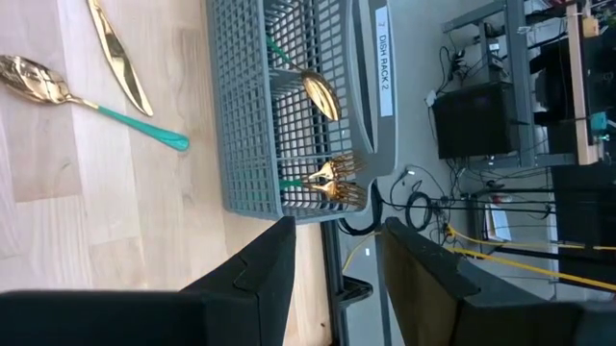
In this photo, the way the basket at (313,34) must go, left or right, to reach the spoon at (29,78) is left.
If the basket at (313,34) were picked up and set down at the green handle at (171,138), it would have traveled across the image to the left.
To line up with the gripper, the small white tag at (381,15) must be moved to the left in this image.
